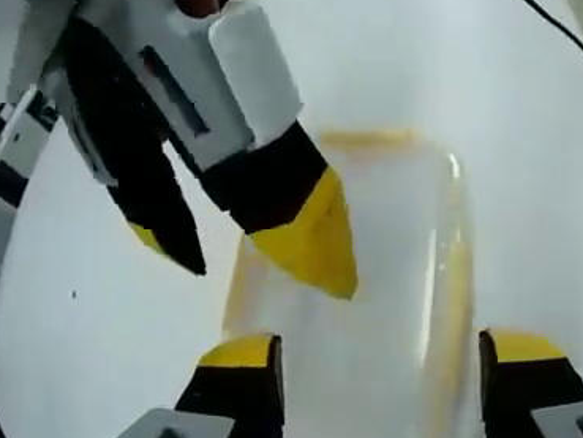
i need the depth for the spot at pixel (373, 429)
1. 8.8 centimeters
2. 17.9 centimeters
2.
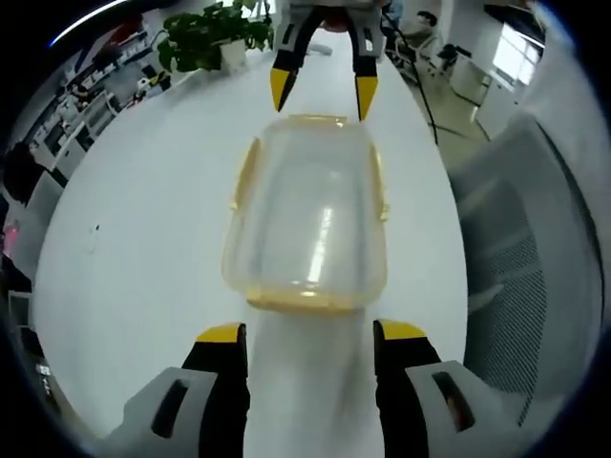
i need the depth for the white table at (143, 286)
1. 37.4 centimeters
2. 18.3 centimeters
2.
